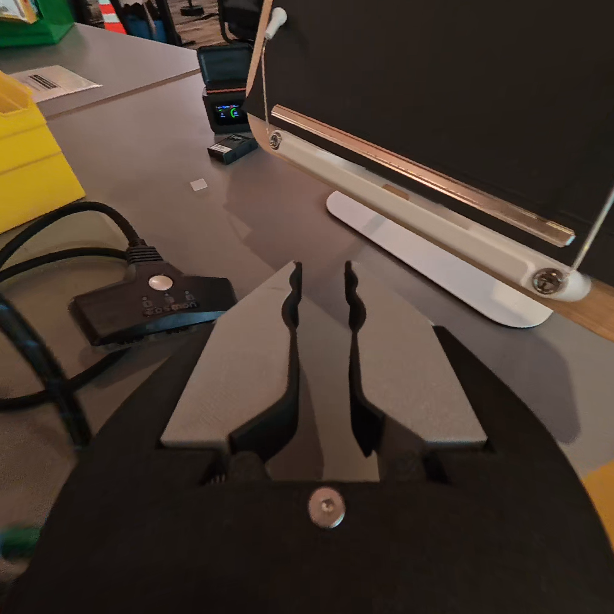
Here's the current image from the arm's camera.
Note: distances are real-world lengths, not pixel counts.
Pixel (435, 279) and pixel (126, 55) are 88.9cm apart.
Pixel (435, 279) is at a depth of 24.7cm.
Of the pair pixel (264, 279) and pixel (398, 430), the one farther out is pixel (264, 279).
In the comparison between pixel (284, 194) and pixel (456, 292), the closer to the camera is pixel (456, 292).
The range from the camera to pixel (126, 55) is 71.2cm.
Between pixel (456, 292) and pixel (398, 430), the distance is 20.1cm.
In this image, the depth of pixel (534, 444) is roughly 6.2cm.
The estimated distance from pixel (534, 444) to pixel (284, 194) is 32.6cm.
